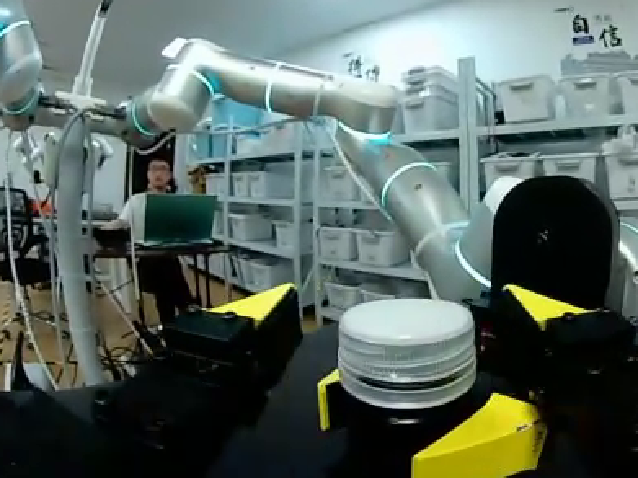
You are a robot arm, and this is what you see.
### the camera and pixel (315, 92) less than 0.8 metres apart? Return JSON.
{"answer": true}

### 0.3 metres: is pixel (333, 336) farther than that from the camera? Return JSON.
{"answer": true}

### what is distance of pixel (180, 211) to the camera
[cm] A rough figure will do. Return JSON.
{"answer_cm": 147}

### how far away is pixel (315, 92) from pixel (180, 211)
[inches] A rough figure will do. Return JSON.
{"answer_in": 43}

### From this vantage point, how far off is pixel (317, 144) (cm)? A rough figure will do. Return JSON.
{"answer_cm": 257}

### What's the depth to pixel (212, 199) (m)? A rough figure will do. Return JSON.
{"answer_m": 1.55}

